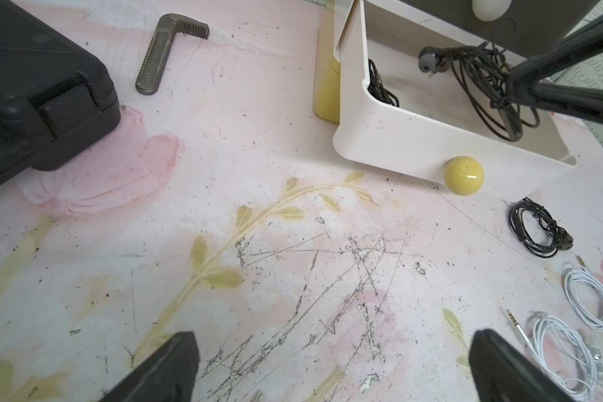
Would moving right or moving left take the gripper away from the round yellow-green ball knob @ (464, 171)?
left
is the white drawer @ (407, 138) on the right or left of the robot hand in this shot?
right
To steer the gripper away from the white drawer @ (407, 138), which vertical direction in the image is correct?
down
